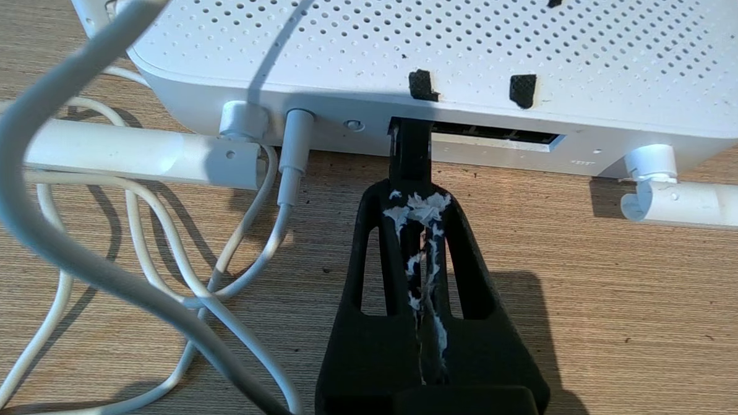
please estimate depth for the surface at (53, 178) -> 11.2 centimeters
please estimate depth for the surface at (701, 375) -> 13.0 centimeters
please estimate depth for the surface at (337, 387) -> 7.0 centimeters
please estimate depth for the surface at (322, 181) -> 14.5 centimeters
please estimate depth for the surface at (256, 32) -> 11.9 centimeters
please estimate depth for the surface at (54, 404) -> 11.5 centimeters
